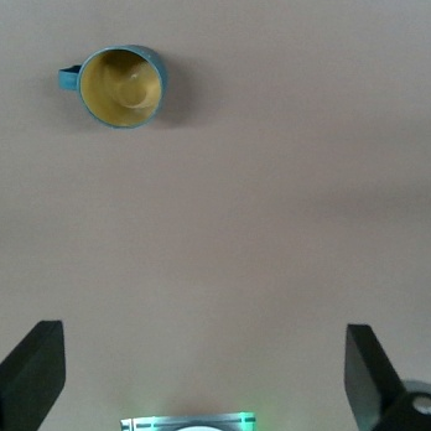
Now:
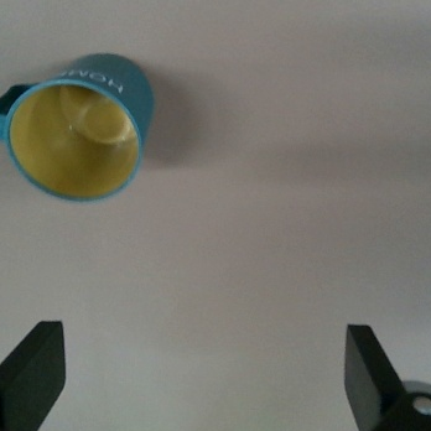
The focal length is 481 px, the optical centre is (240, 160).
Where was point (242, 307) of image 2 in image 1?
[232, 239]
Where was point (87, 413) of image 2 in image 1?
[111, 339]
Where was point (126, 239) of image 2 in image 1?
[146, 183]
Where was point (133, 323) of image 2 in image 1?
[149, 255]
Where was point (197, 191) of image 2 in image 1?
[197, 144]
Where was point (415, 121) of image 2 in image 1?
[347, 90]
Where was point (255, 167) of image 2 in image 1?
[238, 125]
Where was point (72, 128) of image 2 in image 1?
[111, 95]
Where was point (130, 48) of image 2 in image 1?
[152, 41]
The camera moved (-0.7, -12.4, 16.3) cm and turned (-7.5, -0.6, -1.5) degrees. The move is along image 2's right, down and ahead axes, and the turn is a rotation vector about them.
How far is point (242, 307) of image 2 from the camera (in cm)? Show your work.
Match in image 1: (232, 239)
Lens distortion: small
With the camera's turn undone = (232, 239) rotated by (7.5, 0.6, 1.5) degrees = (236, 175)
Disparity in y = 175 - 307 = -132 px
Pixels from centre = 175 - 160 = 15 px
Depth = (focal length * move down - pixels from centre * move ahead) / disparity = (481 * (-12.4) - 15 * 16.3) / (-132) = (-5964.4 - 244.5) / (-132) = -6208.9 / (-132) = 47.0 cm
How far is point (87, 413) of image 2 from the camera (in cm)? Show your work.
Match in image 1: (111, 339)
Lens distortion: small
With the camera's turn undone = (111, 339) rotated by (7.5, 0.6, 1.5) degrees = (118, 267)
Disparity in y = 267 - 413 = -146 px
Pixels from centre = 267 - 160 = 107 px
Depth = (focal length * move down - pixels from centre * move ahead) / disparity = (481 * (-12.4) - 107 * 16.3) / (-146) = (-5964.4 - 1744.1) / (-146) = -7708.5 / (-146) = 52.8 cm
